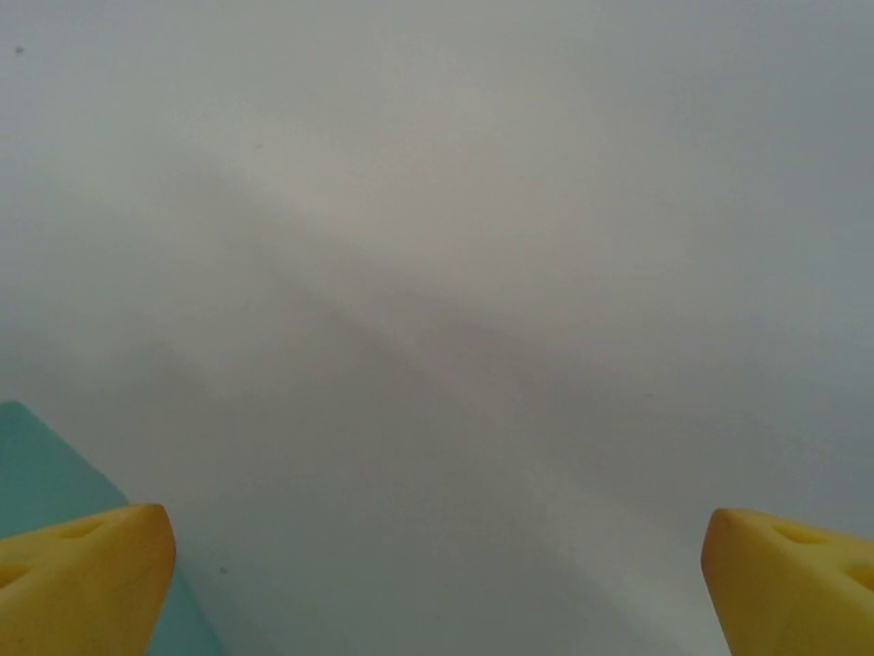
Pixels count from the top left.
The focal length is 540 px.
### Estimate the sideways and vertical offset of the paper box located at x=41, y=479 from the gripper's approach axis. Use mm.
left 157 millimetres, then down 71 millimetres

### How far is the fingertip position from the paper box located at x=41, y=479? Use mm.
195 millimetres

